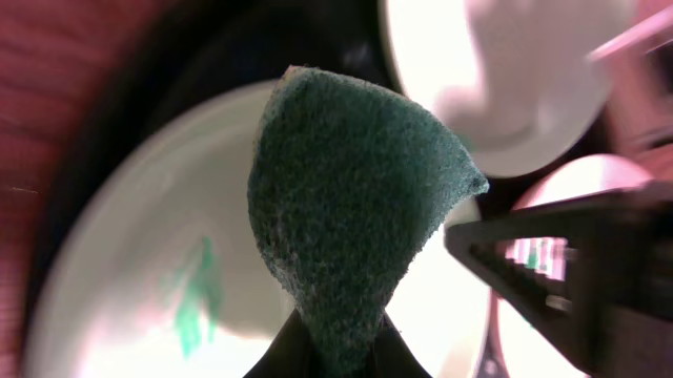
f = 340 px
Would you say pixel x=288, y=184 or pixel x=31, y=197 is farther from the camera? Pixel x=31, y=197, it's more distant.
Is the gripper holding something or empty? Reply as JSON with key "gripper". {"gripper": "holding something"}
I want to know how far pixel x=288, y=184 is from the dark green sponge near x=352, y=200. The distance is about 1.4 cm.
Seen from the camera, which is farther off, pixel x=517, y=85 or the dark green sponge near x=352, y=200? Pixel x=517, y=85, it's more distant.
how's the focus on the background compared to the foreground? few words Background blurry, foreground sharper
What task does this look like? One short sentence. It looks like dishes are being wiped or washed with a dark green sponge or cloth.
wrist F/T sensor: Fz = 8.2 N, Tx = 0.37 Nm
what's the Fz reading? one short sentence The Fz reading is 8.2 N.
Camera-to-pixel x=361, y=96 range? Around 7.3 cm.
